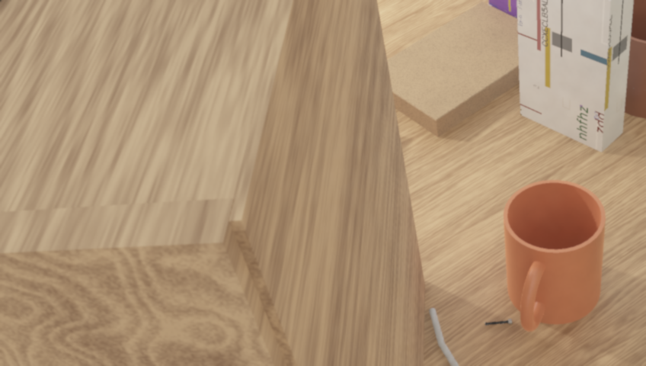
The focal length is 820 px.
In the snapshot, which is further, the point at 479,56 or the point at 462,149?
the point at 479,56

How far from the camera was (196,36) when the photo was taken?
289 mm

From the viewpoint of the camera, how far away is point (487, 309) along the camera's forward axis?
0.691 metres

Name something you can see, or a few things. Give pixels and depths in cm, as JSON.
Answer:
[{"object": "mug", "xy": [554, 271], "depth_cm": 62.2}]

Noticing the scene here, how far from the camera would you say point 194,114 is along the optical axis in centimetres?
25.7

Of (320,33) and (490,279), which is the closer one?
(320,33)

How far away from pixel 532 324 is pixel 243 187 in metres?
0.445

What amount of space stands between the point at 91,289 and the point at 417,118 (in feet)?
2.166

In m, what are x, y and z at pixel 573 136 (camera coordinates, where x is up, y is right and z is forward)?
(0.046, 0.247, 0.810)

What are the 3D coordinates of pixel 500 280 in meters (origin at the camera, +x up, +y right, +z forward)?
(-0.084, 0.154, 0.710)

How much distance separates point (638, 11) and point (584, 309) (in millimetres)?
330

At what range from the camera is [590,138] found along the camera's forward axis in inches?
31.23

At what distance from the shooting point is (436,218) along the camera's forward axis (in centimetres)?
77.5

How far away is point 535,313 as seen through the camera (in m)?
0.648

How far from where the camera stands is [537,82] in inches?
31.64

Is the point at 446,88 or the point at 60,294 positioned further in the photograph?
the point at 446,88

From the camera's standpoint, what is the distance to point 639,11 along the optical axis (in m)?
0.817

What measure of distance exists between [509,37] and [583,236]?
30.9 cm
